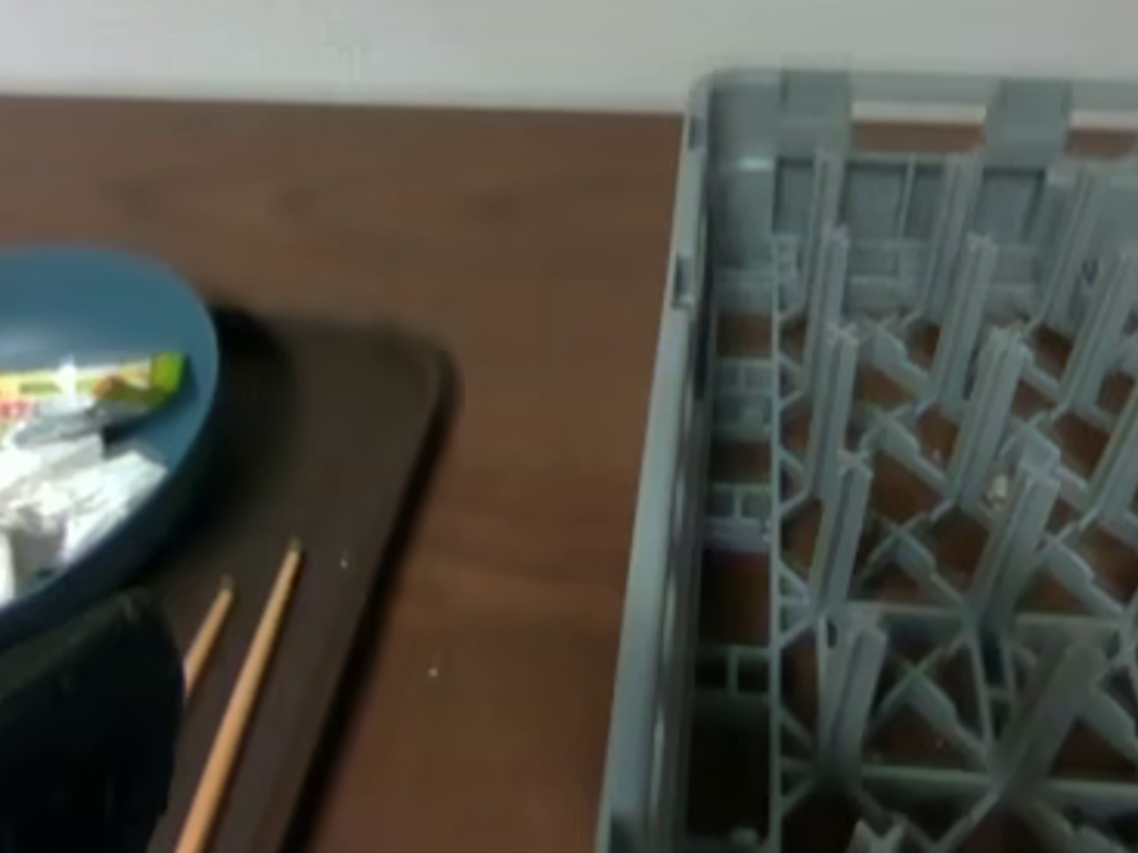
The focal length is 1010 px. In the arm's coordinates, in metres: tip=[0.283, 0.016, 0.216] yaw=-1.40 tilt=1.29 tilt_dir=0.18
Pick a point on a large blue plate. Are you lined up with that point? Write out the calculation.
Large blue plate: pixel (26, 308)
Spot straight below the gripper: below the picture
Offset right in the picture ≈ -0.277 m
Offset up in the picture ≈ 0.274 m
Picture right, in the arm's axes = (cos(yaw), sin(yaw)) = (cos(-1.40), sin(-1.40)) = (0.170, -0.985)
Picture up, in the arm's axes = (-sin(yaw), cos(yaw)) = (0.985, 0.170)
Move = offset right · picture right + offset up · picture up = -0.277 · (0.170, -0.985) + 0.274 · (0.985, 0.170) = (0.223, 0.319) m
Goal = tip + move = (0.283, 0.016) + (0.223, 0.319) = (0.506, 0.335) m
Length of the move = √(0.223² + 0.319²) = 0.389 m
Lined up (within 0.02 m)? 0.389 ≥ 0.02, so no
